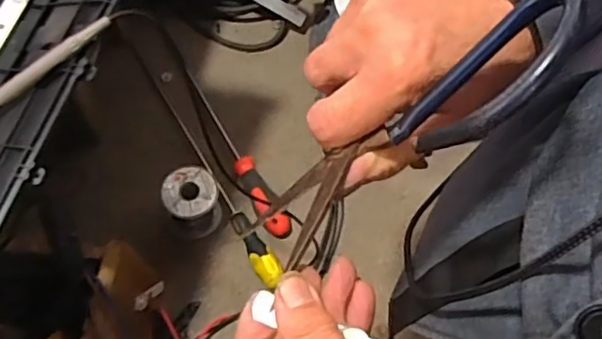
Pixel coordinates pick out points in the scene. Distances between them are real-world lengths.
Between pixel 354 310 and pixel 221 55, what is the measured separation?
580 millimetres

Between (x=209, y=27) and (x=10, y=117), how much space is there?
0.479 metres

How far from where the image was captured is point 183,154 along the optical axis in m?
0.741

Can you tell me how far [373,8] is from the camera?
273mm

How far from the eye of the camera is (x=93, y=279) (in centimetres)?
54.6

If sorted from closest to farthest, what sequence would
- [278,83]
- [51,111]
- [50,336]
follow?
[51,111], [50,336], [278,83]

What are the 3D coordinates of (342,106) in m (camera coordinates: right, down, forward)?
(0.019, -0.029, 0.281)

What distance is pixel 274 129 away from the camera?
760 mm

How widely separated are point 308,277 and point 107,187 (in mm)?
483

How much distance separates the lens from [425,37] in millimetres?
268

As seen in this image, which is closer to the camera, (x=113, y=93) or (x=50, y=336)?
(x=50, y=336)

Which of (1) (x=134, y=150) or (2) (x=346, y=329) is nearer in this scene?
(2) (x=346, y=329)

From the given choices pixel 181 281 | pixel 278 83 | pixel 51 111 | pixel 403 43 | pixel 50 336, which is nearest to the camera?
pixel 403 43

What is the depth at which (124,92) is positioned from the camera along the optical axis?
0.729 meters

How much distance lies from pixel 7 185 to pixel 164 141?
0.385 metres

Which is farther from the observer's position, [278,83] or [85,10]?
[278,83]

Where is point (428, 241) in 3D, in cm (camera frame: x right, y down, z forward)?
(9.0, 5.1, 43.1)

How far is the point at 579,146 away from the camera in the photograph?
1.001ft

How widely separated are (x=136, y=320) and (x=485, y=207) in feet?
1.318

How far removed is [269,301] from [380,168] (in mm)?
81

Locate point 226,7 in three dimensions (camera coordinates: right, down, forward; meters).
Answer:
(-0.098, -0.214, 0.808)

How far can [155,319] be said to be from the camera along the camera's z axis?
0.646m

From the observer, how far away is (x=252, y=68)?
0.795 m
